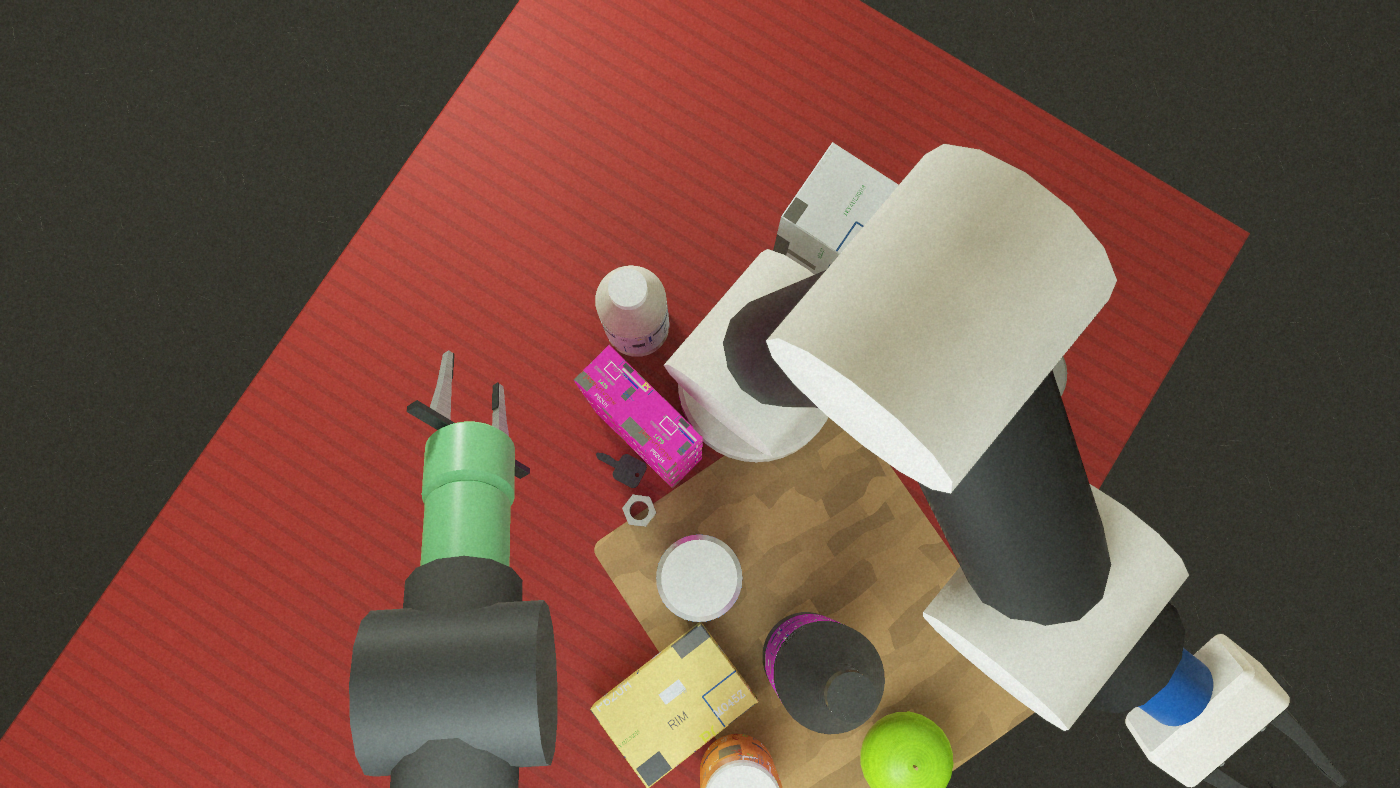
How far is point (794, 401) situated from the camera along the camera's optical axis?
2.360 feet

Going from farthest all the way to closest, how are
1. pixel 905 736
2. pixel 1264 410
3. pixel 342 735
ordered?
pixel 1264 410
pixel 342 735
pixel 905 736

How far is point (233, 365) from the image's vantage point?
187.0 cm

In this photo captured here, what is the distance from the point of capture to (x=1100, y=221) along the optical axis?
3.478 ft

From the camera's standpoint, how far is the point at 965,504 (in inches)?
22.29

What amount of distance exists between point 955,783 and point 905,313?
1.481 metres

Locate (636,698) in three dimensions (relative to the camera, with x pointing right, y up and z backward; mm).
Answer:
(-52, -248, -955)

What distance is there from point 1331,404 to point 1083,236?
5.319ft

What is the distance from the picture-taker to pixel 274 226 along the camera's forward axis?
6.240ft

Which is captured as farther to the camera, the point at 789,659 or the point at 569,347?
the point at 569,347

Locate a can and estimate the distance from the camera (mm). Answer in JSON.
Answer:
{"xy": [699, 578], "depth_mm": 894}

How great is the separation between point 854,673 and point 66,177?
172.9 centimetres

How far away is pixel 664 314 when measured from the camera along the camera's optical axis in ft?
3.131

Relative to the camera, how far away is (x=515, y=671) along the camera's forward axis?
669 millimetres

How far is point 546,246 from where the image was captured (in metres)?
1.056

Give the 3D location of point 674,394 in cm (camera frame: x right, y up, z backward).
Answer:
(-2.3, 0.0, -103.8)

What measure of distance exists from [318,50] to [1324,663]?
6.162 feet

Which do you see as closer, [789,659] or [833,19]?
[789,659]
